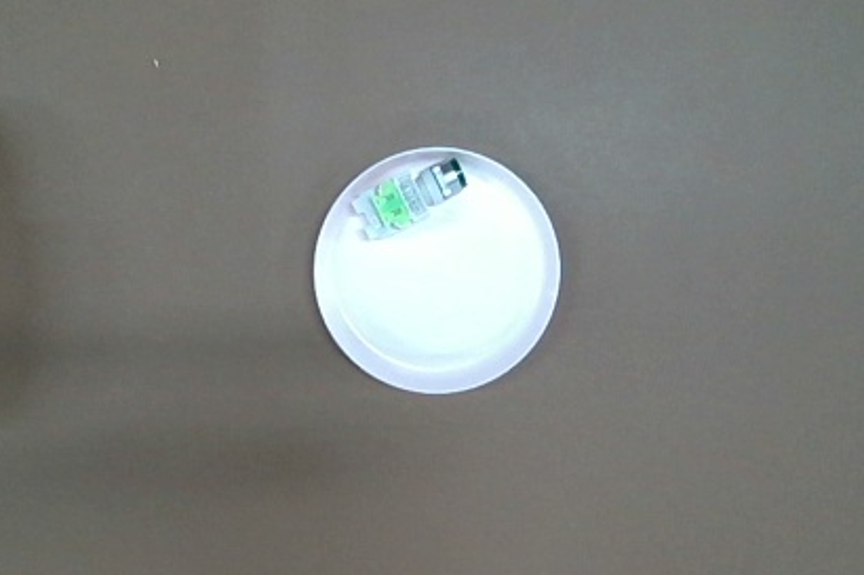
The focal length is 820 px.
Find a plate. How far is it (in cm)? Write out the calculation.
Location: (437, 306)
Endpoints: (315, 270), (559, 270)
Size in pixels = 559 - 315 = 244 px
Real size ≈ 18.5 cm
Depth = focal length × real size / size in pixels = 820 × 18.5 / 244 = 62.2 cm
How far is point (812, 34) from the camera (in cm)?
60.2
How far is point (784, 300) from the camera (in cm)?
63.2
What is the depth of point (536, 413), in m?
0.648
